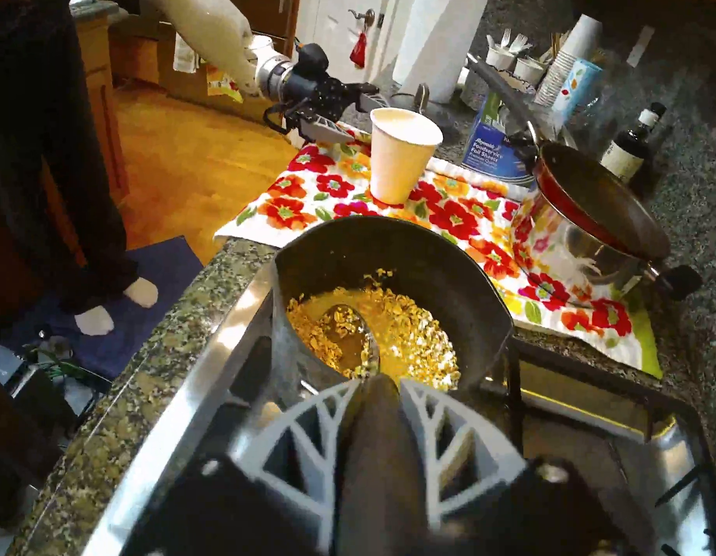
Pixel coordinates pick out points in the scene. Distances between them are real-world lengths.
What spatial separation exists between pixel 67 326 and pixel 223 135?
1.578 meters

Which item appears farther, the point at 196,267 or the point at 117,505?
the point at 196,267

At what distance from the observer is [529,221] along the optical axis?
18.55 inches

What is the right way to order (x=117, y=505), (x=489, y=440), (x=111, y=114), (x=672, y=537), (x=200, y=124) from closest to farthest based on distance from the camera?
(x=489, y=440) < (x=117, y=505) < (x=672, y=537) < (x=111, y=114) < (x=200, y=124)

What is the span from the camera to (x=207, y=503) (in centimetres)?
6.6

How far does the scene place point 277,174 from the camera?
216.6cm

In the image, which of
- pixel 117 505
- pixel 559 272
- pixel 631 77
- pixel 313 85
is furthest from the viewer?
pixel 631 77

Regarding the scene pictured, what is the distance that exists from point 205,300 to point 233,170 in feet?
6.331

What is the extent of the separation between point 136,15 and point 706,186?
3.003 meters

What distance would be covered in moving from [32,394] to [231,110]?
2.267m

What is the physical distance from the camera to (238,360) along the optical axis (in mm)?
284

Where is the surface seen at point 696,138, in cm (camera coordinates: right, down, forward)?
(58.1, -24.7, 54.5)

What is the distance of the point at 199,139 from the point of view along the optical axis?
226.8cm

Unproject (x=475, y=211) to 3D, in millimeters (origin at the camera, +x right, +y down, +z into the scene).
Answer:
(180, -105, 577)

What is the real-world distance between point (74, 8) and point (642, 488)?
174.2 centimetres

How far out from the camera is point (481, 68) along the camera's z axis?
0.519 meters

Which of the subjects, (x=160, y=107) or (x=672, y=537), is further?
(x=160, y=107)

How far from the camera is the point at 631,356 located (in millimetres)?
416

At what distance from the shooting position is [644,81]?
759mm

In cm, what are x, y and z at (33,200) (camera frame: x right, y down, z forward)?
(-88.2, -21.3, 93.0)

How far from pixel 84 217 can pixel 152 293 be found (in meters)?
0.362

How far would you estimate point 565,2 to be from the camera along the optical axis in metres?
1.114

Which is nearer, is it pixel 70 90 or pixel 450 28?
pixel 450 28
